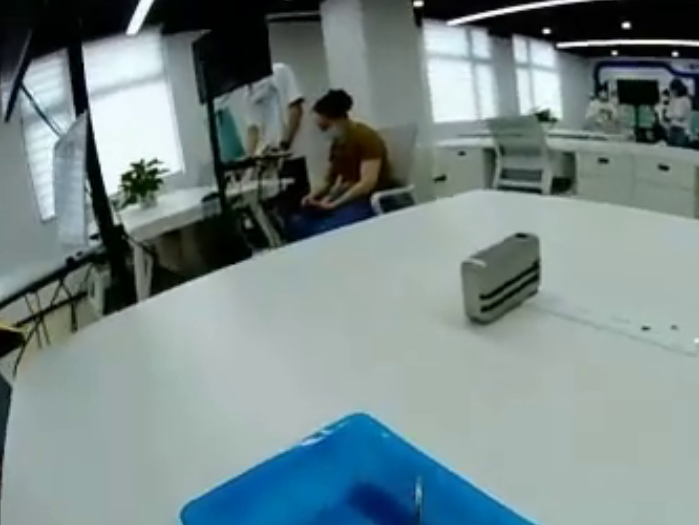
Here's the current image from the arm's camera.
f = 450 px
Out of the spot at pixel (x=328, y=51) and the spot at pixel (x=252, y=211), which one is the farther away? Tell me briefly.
The spot at pixel (x=328, y=51) sits farther back.

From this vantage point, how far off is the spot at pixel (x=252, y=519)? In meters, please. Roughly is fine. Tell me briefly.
Maybe 0.2 m.

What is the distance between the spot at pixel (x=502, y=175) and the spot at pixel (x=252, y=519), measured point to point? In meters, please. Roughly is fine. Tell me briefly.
2.9 m

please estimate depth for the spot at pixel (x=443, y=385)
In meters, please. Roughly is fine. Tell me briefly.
Roughly 0.3 m from the viewpoint.

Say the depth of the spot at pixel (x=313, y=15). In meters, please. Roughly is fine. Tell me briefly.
The spot at pixel (x=313, y=15) sits about 4.3 m away.

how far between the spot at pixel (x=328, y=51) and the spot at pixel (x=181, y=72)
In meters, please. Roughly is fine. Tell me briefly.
They're about 1.5 m apart.

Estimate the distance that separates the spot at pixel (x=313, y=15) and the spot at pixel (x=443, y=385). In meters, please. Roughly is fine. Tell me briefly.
Roughly 4.9 m.

